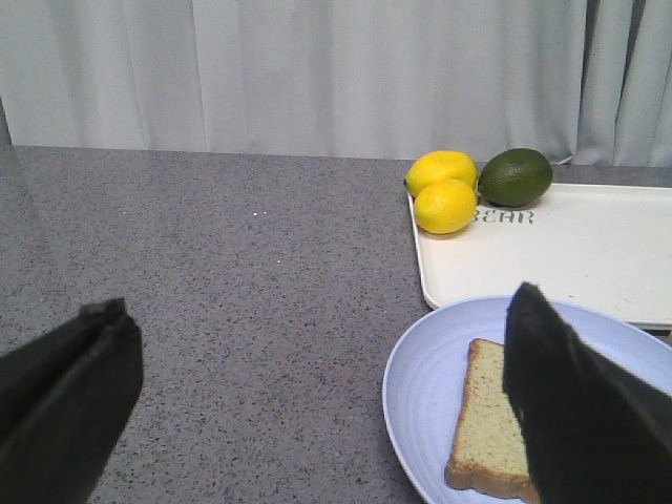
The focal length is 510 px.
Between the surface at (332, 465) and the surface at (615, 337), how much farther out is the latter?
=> About 71 mm.
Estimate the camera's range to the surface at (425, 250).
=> Around 533 mm.
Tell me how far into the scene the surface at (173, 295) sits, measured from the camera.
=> Approximately 467 mm.
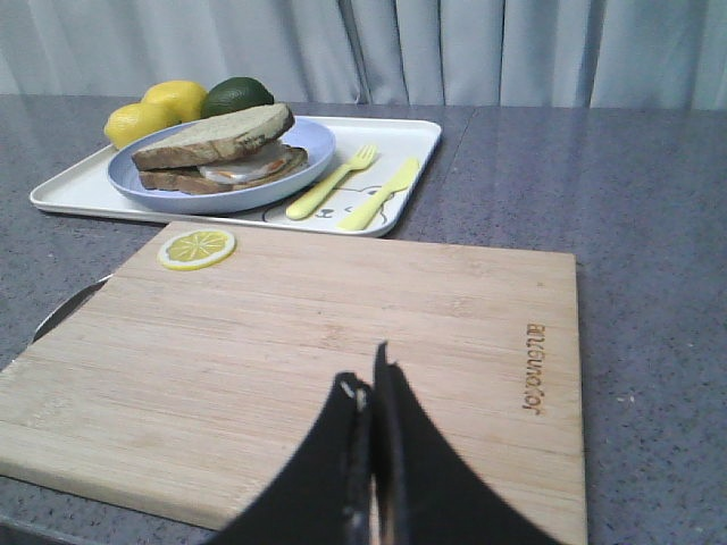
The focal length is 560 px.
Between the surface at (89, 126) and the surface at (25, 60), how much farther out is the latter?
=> About 135 mm.
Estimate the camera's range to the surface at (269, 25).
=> Around 761 mm.
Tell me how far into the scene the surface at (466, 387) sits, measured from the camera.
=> Approximately 299 mm.
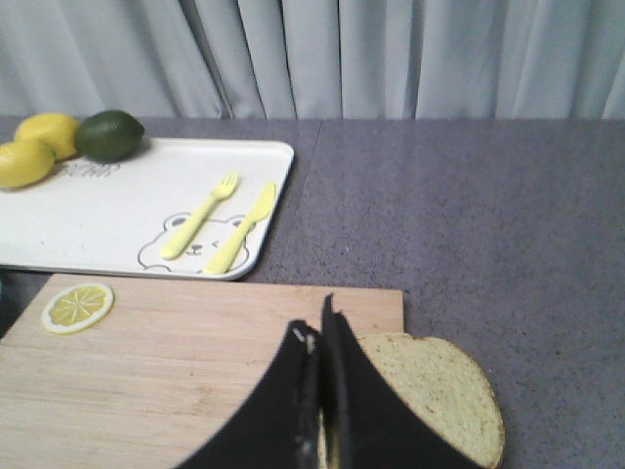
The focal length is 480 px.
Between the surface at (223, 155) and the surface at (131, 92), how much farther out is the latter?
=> About 111 mm.
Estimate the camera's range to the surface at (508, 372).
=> Around 371 mm.
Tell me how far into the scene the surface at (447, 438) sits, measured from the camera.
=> Approximately 300 mm.
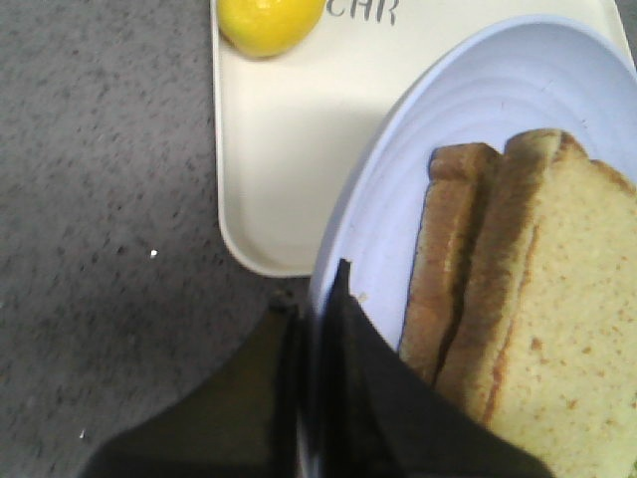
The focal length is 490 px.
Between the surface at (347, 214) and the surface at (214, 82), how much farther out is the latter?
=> About 167 mm.
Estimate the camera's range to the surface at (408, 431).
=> Around 65 mm.
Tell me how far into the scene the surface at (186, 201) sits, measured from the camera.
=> Approximately 276 mm.
